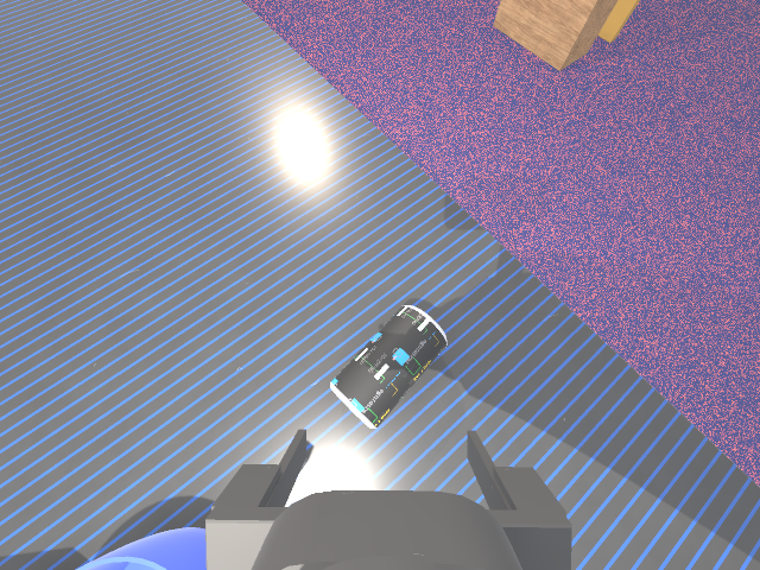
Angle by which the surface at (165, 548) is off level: 89 deg
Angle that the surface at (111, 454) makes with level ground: 0 deg
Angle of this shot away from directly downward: 22 deg
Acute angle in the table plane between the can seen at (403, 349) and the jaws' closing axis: 48 deg
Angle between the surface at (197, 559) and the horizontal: 88 deg
